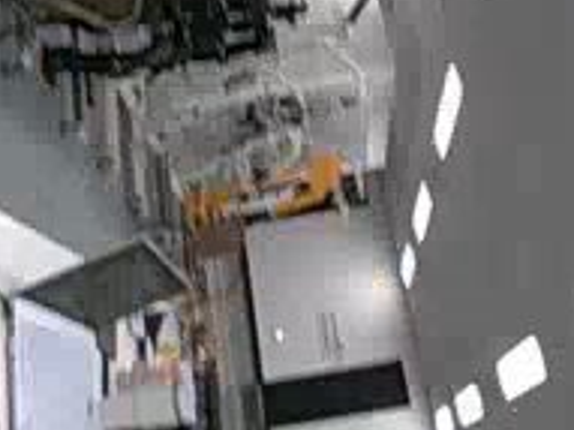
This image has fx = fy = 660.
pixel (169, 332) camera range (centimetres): 187.9
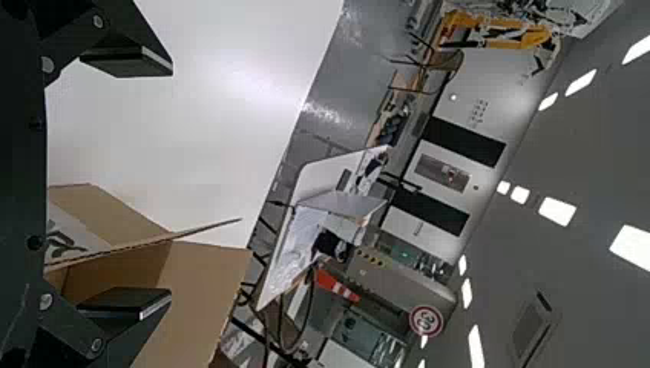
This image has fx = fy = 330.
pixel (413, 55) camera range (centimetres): 469.4
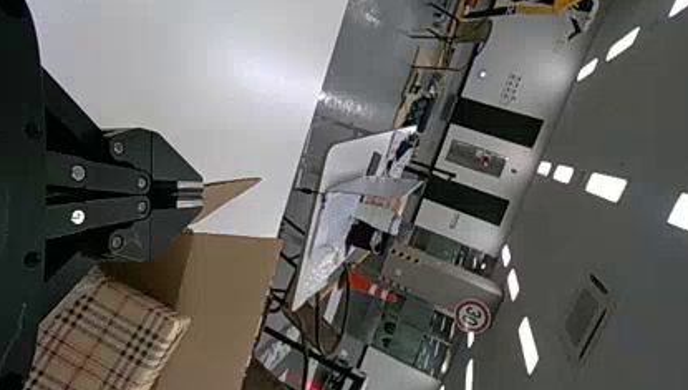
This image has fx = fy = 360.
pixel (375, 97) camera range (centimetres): 352.6
